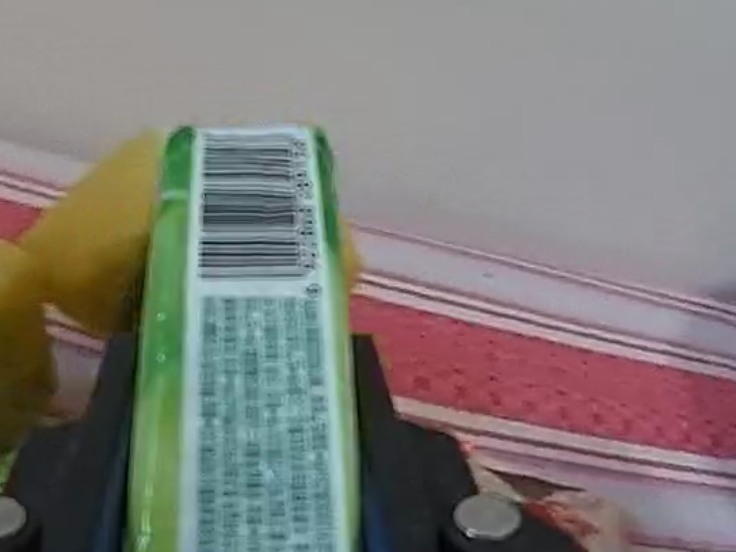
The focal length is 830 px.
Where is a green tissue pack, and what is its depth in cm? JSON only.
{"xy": [251, 299], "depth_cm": 11.0}
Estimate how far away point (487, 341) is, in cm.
30.2
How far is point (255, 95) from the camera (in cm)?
34.9
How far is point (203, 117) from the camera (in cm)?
35.6
